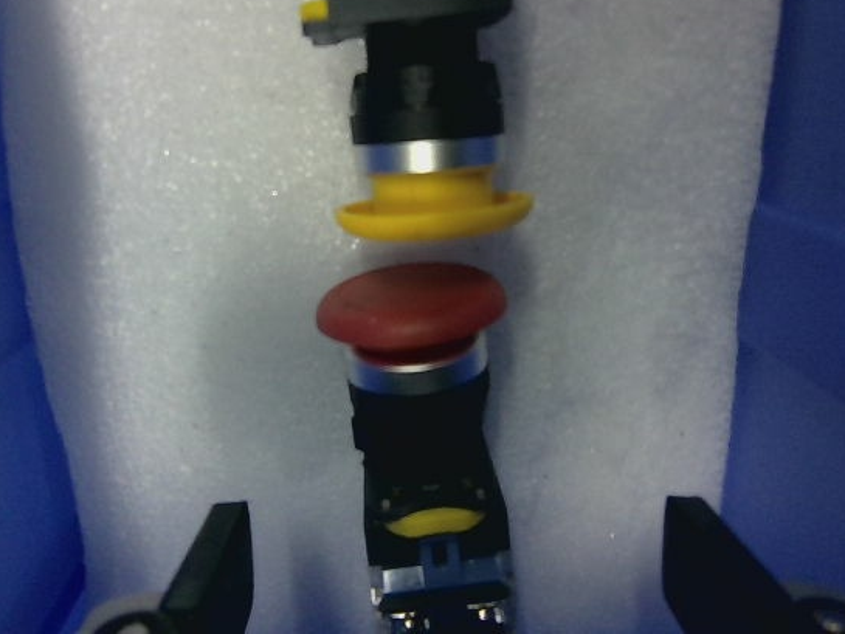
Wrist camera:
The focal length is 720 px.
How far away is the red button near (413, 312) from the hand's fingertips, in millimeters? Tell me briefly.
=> The distance from the fingertips to the red button near (413, 312) is 55 millimeters.
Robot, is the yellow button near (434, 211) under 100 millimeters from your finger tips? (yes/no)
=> yes
